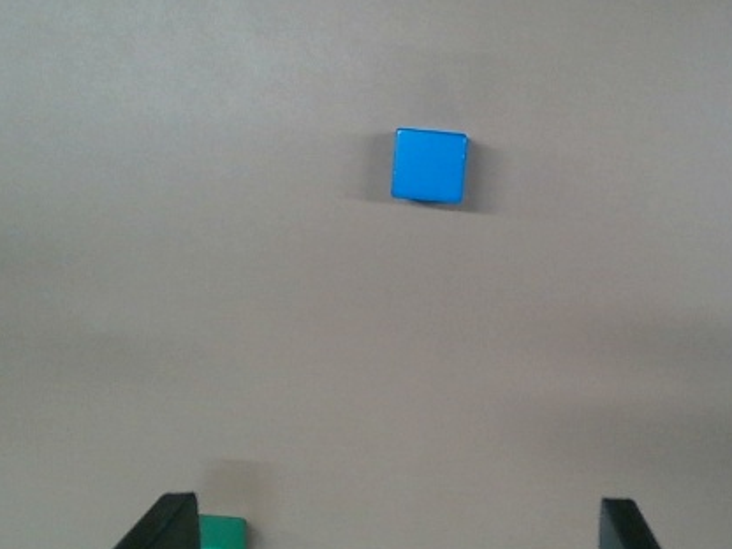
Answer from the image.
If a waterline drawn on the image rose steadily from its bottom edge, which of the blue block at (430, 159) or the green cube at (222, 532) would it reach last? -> the blue block
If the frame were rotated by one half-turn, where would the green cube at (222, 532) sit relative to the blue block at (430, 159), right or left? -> right
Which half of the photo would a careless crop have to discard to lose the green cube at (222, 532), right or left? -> left
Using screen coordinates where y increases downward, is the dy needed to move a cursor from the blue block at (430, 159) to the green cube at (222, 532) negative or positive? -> positive
